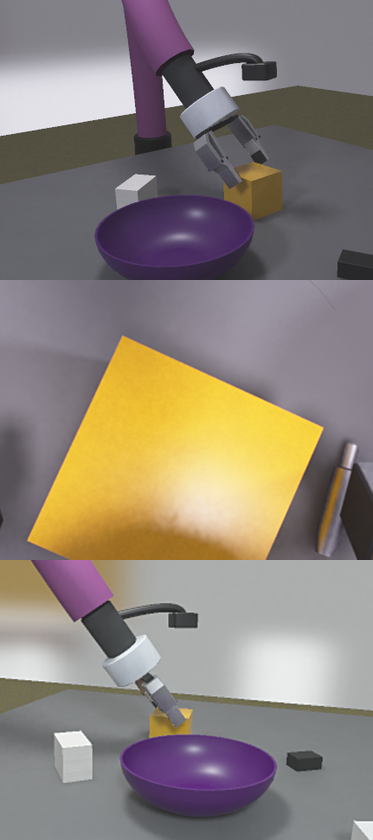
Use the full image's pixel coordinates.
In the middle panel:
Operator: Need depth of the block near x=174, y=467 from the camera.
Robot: 13.3 cm.
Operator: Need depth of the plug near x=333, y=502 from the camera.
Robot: 18.7 cm.
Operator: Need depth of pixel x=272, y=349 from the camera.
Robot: 19.8 cm.
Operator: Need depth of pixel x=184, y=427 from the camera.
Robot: 13.4 cm.
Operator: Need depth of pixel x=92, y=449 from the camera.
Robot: 13.2 cm.
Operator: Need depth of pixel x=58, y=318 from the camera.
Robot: 19.4 cm.
